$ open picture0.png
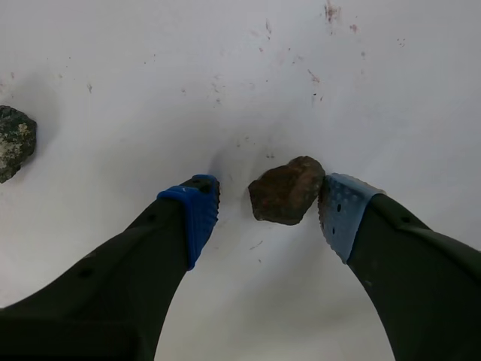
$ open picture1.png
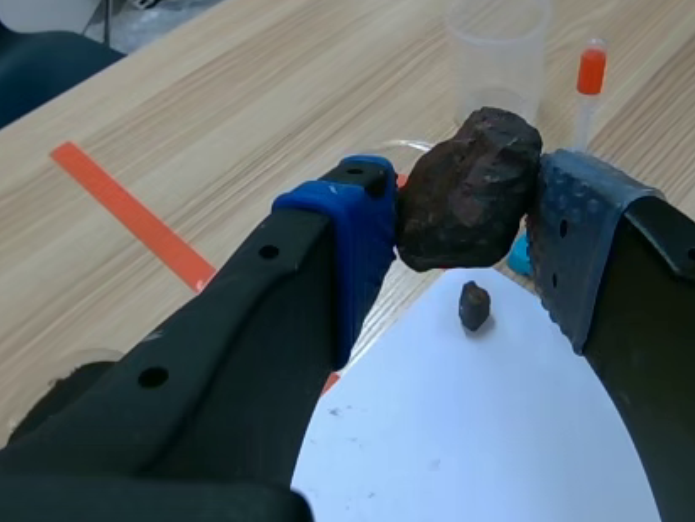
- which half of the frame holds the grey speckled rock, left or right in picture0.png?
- left
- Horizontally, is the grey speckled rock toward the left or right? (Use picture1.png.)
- right
